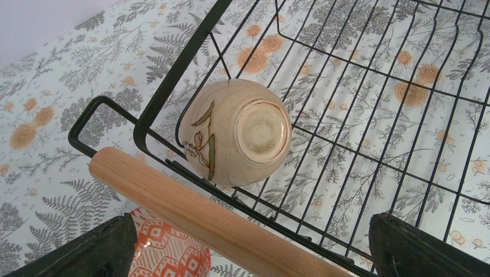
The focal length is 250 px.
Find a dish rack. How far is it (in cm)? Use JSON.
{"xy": [315, 132], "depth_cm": 32.1}
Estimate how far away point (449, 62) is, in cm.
33.5
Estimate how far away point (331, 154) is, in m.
0.311
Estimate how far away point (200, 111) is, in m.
0.227
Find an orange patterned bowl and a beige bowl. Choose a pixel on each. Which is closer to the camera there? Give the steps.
Orange patterned bowl: pixel (170, 255), depth ≈ 28.4 cm
Beige bowl: pixel (235, 126), depth ≈ 21.5 cm
Comparison: 21.5 < 28.4
Answer: beige bowl
